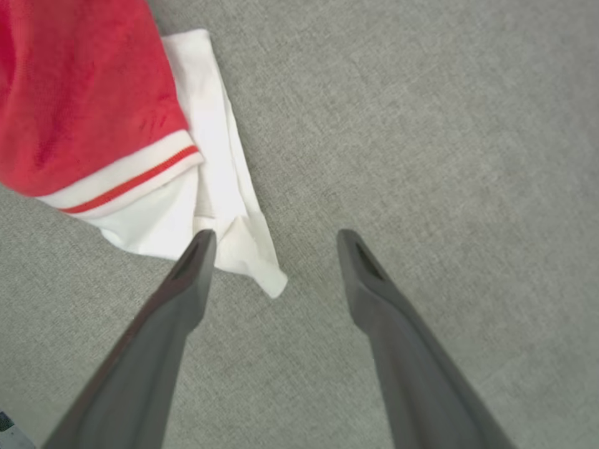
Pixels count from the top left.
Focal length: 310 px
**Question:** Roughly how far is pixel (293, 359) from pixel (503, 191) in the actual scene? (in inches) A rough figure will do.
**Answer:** Best guess: 6 inches.

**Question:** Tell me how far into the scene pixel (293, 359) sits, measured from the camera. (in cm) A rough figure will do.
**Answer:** It's 16 centimeters away.

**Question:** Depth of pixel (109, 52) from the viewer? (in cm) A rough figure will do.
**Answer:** Roughly 11 centimeters from the viewpoint.

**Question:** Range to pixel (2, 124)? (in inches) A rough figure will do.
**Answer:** Approximately 4 inches.

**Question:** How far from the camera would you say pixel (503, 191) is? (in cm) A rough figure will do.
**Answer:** Estimated at 17 centimeters.

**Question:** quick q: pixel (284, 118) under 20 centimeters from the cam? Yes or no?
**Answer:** Yes

